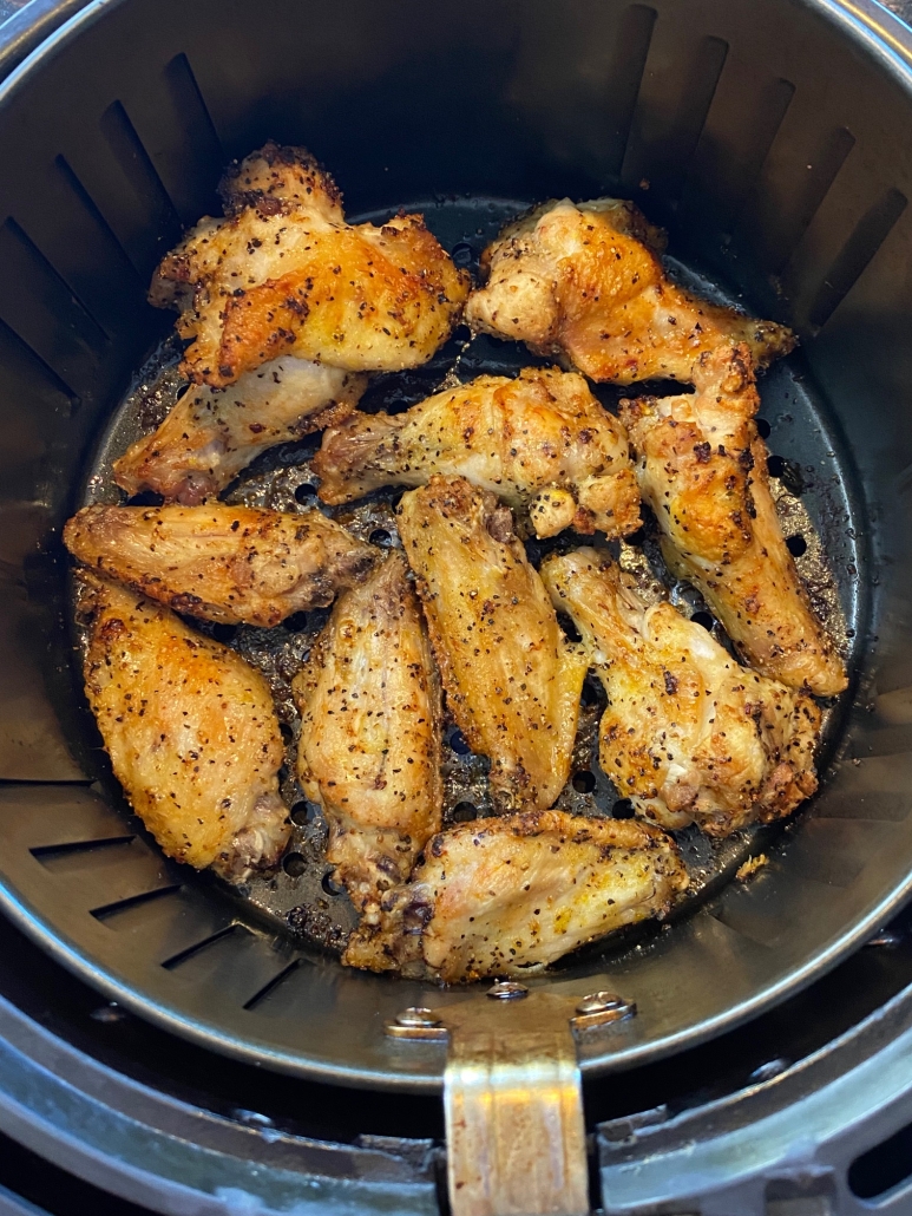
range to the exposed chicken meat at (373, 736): 289 mm
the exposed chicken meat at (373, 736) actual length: 88 mm
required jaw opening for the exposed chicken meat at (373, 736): 33 mm
